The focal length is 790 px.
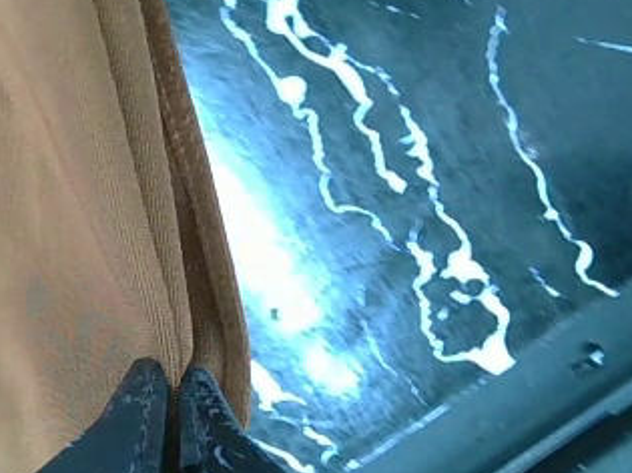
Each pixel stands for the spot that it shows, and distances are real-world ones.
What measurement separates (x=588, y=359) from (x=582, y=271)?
0.031 m

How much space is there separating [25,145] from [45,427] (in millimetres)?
68

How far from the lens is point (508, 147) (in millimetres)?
225

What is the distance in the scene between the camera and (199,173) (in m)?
0.192

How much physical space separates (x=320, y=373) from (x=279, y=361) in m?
0.012

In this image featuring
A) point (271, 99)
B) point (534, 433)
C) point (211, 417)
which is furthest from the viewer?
point (534, 433)

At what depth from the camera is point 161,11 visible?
187 mm

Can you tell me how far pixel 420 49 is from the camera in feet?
0.699

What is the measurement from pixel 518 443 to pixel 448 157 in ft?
0.317

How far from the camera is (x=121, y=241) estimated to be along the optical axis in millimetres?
175

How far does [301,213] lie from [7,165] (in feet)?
0.256

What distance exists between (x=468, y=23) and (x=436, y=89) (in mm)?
19

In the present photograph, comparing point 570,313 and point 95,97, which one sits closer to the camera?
point 95,97

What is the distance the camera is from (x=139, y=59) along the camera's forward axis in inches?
7.19

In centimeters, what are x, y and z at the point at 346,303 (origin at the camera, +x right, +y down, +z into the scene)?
(0.8, 1.9, 22.0)

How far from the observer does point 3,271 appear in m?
0.176

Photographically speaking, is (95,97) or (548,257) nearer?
(95,97)

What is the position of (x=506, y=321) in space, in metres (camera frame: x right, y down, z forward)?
(0.054, 0.025, 0.234)

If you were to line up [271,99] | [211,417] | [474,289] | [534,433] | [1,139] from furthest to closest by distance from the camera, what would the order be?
[534,433] > [474,289] > [271,99] > [1,139] > [211,417]

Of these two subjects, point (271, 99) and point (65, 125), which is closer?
point (65, 125)

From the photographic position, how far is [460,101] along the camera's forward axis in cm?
21.8

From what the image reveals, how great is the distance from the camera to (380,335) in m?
0.225

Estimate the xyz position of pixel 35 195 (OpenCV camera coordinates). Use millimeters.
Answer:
(-65, -10, 175)
